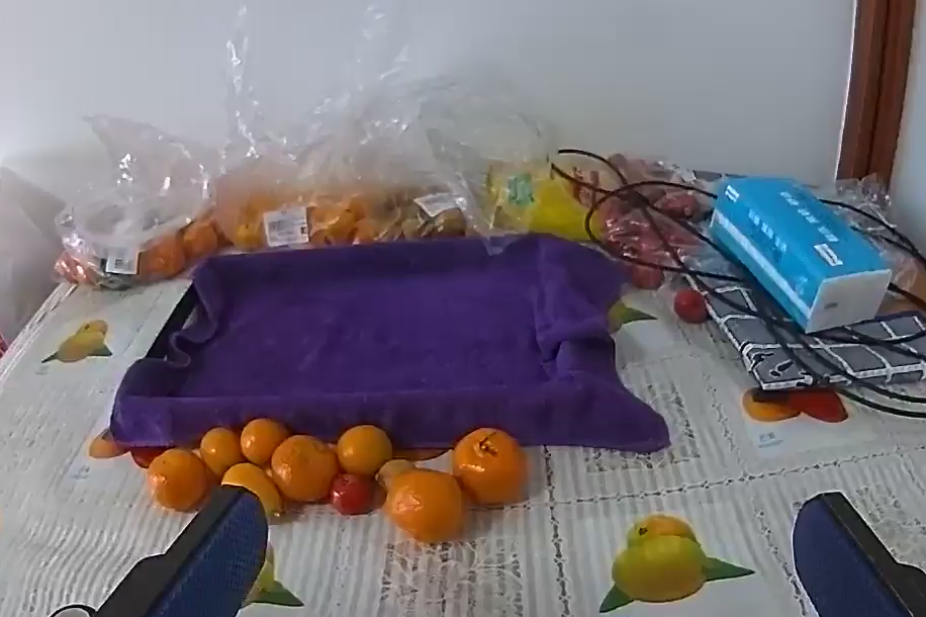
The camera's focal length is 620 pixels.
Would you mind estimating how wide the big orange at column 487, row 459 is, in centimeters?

roughly 4.2 centimeters

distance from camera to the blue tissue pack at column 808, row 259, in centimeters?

roughly 43.9 centimeters

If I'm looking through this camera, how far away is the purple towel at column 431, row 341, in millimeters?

roughly 474 millimeters

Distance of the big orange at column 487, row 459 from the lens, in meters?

roughly 0.339 meters

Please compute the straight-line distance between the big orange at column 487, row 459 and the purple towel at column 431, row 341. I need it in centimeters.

roughly 15.7 centimeters

